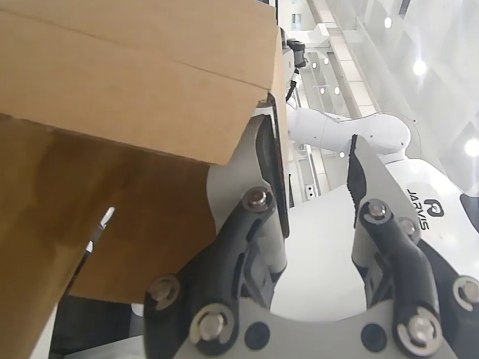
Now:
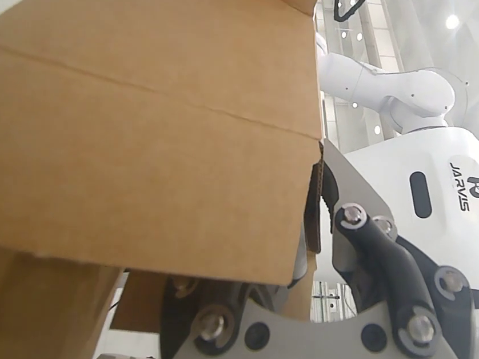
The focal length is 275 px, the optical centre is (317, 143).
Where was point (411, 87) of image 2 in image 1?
[369, 129]
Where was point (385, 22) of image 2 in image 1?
[358, 75]
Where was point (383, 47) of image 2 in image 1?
[360, 98]
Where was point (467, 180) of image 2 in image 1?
[424, 202]
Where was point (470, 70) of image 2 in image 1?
[445, 107]
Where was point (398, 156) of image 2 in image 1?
hidden
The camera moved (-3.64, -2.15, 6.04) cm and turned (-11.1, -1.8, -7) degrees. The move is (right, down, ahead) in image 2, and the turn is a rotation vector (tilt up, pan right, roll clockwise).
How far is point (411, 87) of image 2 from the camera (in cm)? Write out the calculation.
Same point in image 1: (369, 129)
Lens distortion: small
Corrected for the turn = (369, 129) rotated by (11.1, 1.8, 7) degrees = (384, 82)
Parallax in x = 384 − 411 = -27 px
Pixels from centre = 384 − 317 = 67 px
Depth = (focal length × move right − pixels from centre × move ahead) ÷ parallax = (275 × (-3.64) − 67 × 6.04) ÷ (-27) = (-1001 − 404.68) ÷ (-27) = -1405.68 ÷ (-27) = 52.1 cm
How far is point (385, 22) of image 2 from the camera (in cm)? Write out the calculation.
Same point in image 1: (358, 75)
Lens distortion: small
Corrected for the turn = (358, 75) rotated by (11.1, 1.8, 7) degrees = (382, 21)
Parallax in x = 382 − 385 = -3 px, too small to triangulate
Depth by eye ≈ 610.5 cm
